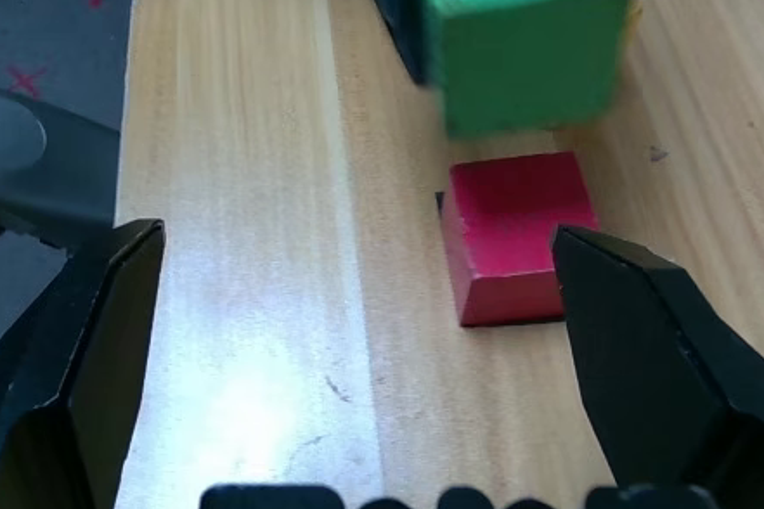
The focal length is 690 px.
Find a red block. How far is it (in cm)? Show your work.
Location: (505, 208)
Edge pixels: (511, 158), (530, 319)
Apparent span = √((530 - 511)² + (319 - 158)²) = 162 px
Real span ≈ 5.3 cm
Depth = focal length · real span / apparent span = 690 · 5.3 / 162 = 22.6 cm
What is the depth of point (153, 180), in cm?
26.9
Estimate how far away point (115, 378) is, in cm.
9.8
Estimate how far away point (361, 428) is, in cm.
21.6
